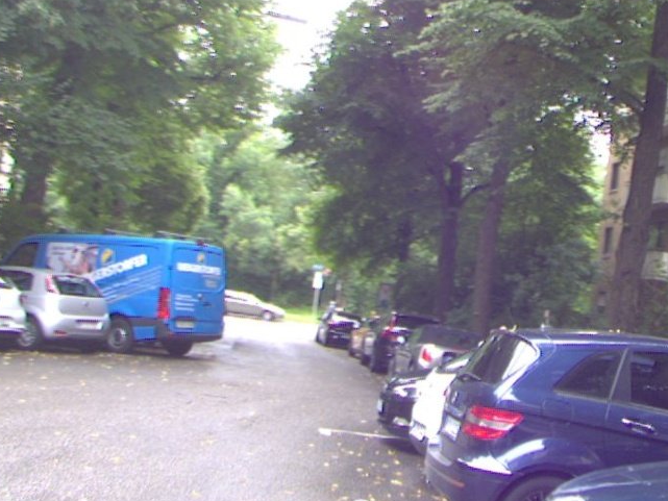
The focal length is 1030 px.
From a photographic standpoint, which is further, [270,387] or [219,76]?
[219,76]

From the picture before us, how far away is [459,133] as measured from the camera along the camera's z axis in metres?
36.0

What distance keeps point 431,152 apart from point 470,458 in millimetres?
29074

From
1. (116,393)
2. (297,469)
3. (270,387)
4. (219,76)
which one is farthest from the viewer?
(219,76)

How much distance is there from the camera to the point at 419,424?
9631 mm

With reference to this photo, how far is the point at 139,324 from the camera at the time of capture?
68.0 feet

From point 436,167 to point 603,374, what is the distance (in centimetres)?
2914

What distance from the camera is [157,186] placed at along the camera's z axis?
4679 cm

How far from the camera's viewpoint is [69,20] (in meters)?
20.7

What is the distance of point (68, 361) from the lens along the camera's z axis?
1723cm

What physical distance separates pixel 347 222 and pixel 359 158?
1225 cm

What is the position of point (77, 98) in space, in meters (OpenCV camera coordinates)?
(-6.09, -3.49, 26.07)

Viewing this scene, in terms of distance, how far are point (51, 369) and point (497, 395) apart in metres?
10.5

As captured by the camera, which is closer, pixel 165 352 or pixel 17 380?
pixel 17 380

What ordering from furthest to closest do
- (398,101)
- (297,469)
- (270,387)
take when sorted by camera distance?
(398,101)
(270,387)
(297,469)

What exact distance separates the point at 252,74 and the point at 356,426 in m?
29.6

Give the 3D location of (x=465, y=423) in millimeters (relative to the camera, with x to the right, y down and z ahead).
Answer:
(908, 1145, 6958)

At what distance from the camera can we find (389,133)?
118ft

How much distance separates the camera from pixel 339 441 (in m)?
11.7

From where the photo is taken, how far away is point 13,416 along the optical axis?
10.4 m

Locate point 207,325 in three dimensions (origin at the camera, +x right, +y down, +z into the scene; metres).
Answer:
(-2.50, 1.50, 21.39)

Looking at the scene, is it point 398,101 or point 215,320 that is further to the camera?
point 398,101

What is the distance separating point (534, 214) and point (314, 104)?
39.8ft
